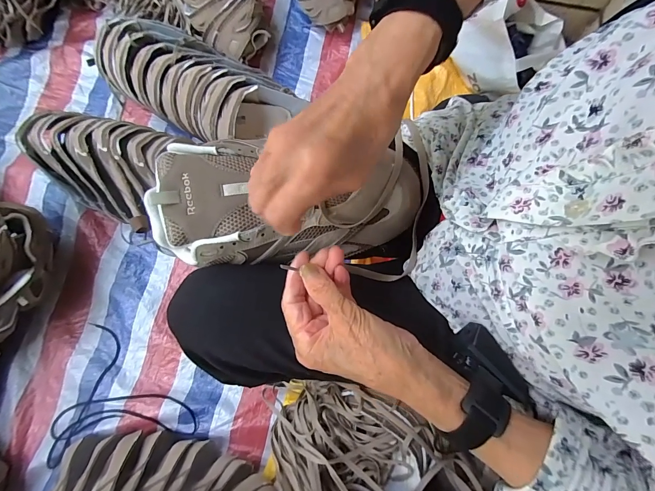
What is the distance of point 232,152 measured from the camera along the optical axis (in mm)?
317

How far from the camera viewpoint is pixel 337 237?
345 millimetres

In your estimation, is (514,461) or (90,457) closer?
(514,461)

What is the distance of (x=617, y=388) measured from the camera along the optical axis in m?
0.18

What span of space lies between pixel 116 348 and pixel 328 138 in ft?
2.67

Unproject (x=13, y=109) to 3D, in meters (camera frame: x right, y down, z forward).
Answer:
(-0.864, -0.373, 0.893)

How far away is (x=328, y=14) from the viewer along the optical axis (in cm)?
84.8

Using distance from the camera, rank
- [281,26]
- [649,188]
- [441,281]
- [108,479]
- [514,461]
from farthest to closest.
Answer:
[281,26] → [108,479] → [441,281] → [514,461] → [649,188]

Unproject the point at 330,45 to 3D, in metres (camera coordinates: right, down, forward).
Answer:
(0.008, -0.553, 0.896)

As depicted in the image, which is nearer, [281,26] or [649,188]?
[649,188]

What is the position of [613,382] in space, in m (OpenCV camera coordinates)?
(0.160, 0.077, 0.182)

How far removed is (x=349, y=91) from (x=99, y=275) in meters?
0.82

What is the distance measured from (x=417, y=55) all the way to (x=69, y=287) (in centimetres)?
92.2

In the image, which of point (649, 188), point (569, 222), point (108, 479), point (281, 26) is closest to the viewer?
point (649, 188)

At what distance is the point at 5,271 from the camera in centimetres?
62.8

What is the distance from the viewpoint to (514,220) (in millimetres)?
225

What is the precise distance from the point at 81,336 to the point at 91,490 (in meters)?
0.32

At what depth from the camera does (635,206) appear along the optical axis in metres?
0.16

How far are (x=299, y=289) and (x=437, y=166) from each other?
0.20 meters

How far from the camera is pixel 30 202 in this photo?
32.11 inches

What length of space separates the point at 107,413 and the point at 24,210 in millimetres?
467

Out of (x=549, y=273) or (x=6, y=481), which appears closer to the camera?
(x=549, y=273)

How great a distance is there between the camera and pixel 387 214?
13.31 inches
